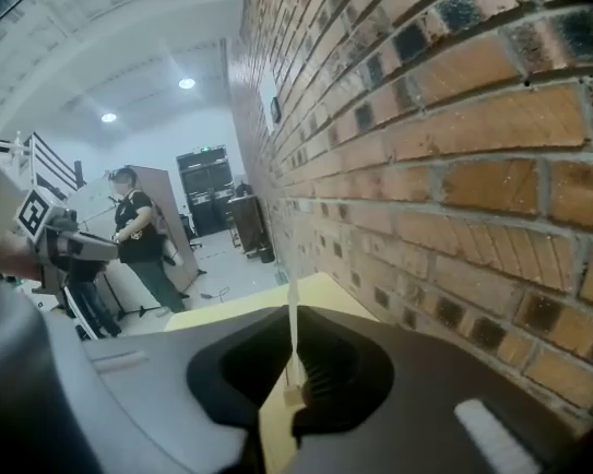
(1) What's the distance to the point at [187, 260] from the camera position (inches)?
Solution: 92.4 inches
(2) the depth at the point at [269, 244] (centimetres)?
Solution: 266.4 centimetres
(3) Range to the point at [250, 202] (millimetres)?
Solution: 2625 millimetres
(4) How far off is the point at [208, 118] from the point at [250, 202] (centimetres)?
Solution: 395.0 centimetres
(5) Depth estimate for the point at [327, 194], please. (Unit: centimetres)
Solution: 44.0 centimetres
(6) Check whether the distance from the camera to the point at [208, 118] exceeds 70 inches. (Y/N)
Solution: Y
